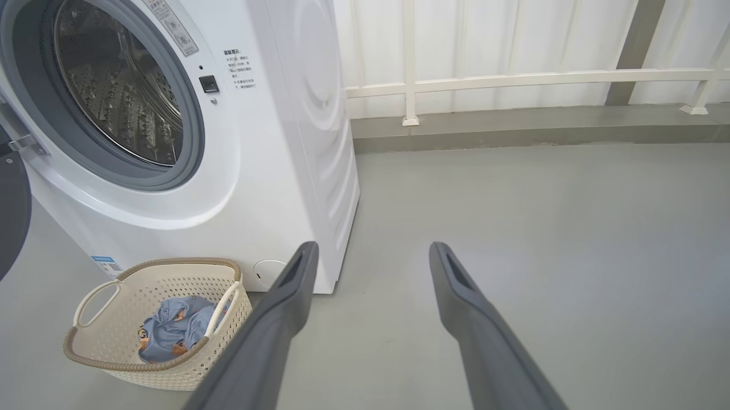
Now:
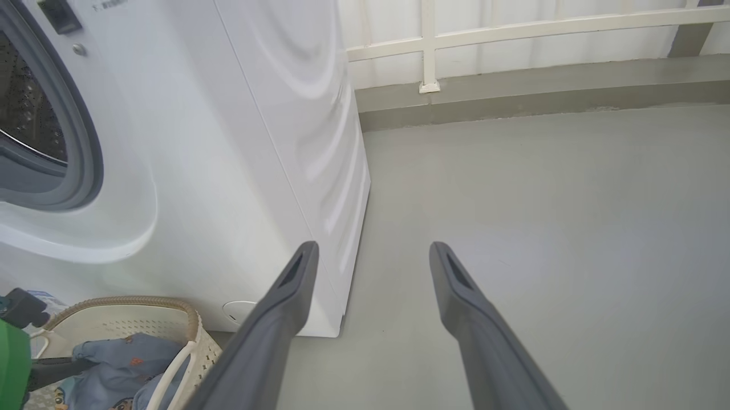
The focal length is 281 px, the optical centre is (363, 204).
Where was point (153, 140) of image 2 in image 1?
[244, 150]
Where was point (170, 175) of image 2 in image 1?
[248, 169]
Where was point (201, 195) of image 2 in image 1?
[262, 182]
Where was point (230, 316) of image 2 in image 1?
[257, 275]
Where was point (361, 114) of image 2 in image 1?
[355, 139]
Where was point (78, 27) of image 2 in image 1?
[217, 90]
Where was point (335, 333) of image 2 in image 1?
[330, 292]
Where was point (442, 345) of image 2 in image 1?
[404, 301]
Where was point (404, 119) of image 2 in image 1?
[389, 145]
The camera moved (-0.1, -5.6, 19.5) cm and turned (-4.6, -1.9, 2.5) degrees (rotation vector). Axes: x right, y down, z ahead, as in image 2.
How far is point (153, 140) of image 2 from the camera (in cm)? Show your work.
Match in image 1: (244, 150)
Lens distortion: small
Corrected for the turn = (244, 150) rotated by (4.6, 1.9, -2.5) degrees = (250, 132)
Parallax in x = 250 − 153 = 97 px
Pixels from centre = 250 − 363 = -113 px
Depth = (focal length × move right − pixels from centre × move ahead) ÷ parallax = (281 × (-0.1) − (-113) × 19.5) ÷ 97 = (-28.1 − (-2203.5)) ÷ 97 = 2175.4 ÷ 97 = 22.4 cm
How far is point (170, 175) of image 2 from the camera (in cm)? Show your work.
Match in image 1: (248, 169)
Lens distortion: small
Corrected for the turn = (248, 169) rotated by (4.6, 1.9, -2.5) degrees = (255, 151)
Parallax in x = 255 − 170 = 85 px
Pixels from centre = 255 − 363 = -108 px
Depth = (focal length × move right − pixels from centre × move ahead) ÷ parallax = (281 × (-0.1) − (-108) × 19.5) ÷ 85 = (-28.1 − (-2106)) ÷ 85 = 2077.9 ÷ 85 = 24.4 cm
